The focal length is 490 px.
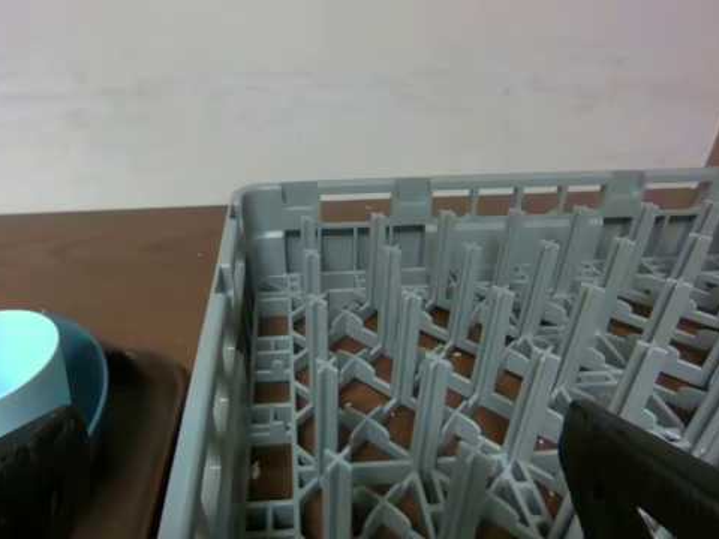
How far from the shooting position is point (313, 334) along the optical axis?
0.28 m

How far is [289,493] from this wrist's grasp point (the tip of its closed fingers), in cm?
18.5

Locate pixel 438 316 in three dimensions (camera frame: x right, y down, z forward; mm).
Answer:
(64, 39, 410)

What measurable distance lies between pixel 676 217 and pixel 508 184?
16.4 centimetres

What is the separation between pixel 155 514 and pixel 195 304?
7.92 inches

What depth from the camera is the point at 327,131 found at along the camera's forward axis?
0.58 metres

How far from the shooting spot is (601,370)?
0.35 metres

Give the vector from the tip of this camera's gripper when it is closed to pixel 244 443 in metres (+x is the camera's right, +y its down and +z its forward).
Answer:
(-0.054, 0.061, 0.166)

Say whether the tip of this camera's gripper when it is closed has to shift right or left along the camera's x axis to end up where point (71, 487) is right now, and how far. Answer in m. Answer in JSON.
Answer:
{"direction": "left", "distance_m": 0.044}

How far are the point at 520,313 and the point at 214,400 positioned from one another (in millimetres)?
251

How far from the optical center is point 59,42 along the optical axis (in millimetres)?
484

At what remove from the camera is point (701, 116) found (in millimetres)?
642

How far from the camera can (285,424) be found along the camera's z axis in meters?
0.29

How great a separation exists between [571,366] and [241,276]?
219 mm

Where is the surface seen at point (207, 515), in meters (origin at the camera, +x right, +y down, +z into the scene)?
(-0.055, 0.089, 0.170)

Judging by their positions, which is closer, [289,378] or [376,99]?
[289,378]

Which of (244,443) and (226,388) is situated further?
(244,443)

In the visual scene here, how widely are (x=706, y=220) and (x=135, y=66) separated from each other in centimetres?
57.2

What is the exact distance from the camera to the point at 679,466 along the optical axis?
7.2cm

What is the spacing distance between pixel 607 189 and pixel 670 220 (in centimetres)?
7.5

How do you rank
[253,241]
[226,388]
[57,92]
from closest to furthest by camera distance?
[226,388], [253,241], [57,92]

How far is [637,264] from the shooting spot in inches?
16.85

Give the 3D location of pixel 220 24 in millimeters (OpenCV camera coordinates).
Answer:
(-148, -261, 501)

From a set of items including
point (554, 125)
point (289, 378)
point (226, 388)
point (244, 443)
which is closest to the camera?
point (226, 388)

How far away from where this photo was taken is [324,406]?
0.787 ft

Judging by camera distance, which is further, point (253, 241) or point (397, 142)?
point (397, 142)

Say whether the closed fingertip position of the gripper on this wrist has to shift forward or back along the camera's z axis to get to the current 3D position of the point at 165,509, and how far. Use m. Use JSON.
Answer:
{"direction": "forward", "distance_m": 0.057}
